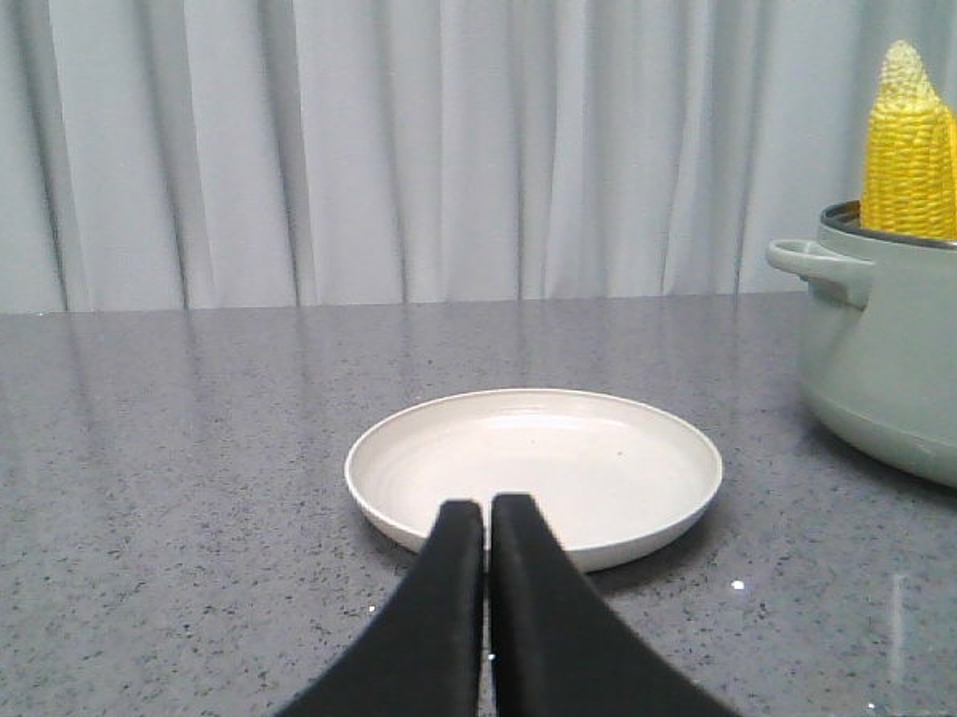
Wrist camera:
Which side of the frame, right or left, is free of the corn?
Left

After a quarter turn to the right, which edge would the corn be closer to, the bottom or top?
Bottom

